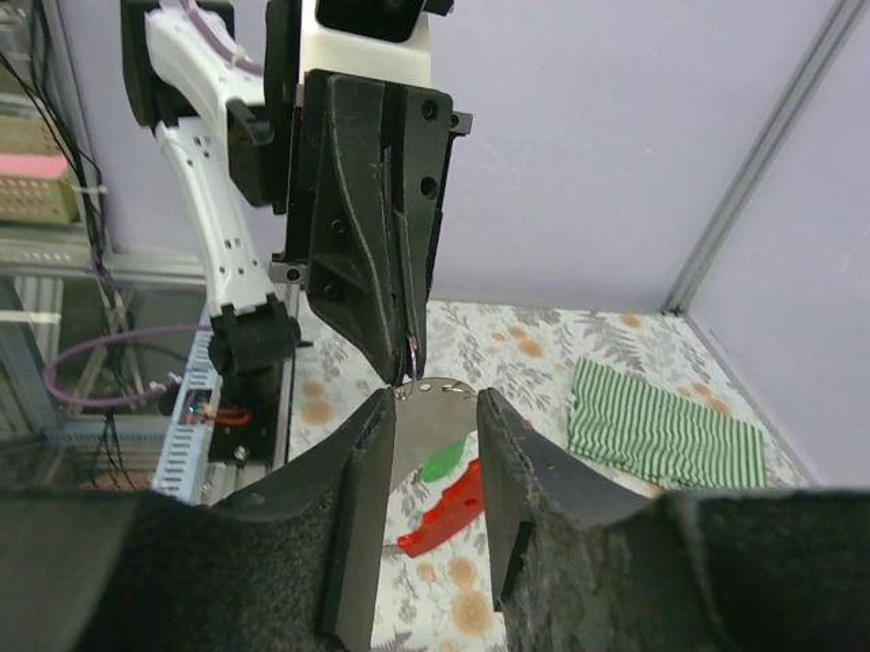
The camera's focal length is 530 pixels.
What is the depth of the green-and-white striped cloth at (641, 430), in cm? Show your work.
Actual size ~ 26.3 cm
Opposite edges: (573, 403), (764, 479)
Size in the image = sqrt((764 - 573)**2 + (479 - 403)**2) = 206 px
Distance from the camera = focal length * actual size / size in the image = 530 * 26.3 / 206 = 67.7 cm
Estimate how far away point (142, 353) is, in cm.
69.1
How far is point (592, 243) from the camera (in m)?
0.948
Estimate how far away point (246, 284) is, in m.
0.545
